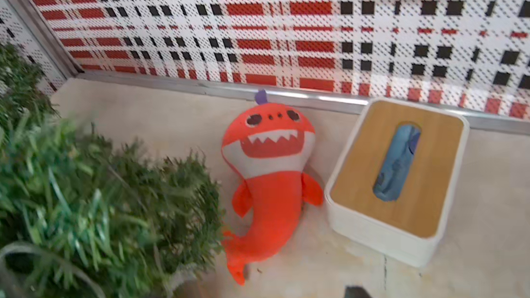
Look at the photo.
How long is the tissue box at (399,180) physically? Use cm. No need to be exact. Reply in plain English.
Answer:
From one end to the other, the tissue box at (399,180) is roughly 19 cm.
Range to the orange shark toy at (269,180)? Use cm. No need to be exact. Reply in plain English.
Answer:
Measured from the camera, the orange shark toy at (269,180) is 40 cm away.
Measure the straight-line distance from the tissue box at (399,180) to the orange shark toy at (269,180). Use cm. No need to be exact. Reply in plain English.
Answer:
distance from the tissue box at (399,180) to the orange shark toy at (269,180) is roughly 15 cm
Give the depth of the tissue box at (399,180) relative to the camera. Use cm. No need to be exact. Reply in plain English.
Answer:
Looking through the camera, the tissue box at (399,180) is about 38 cm away.
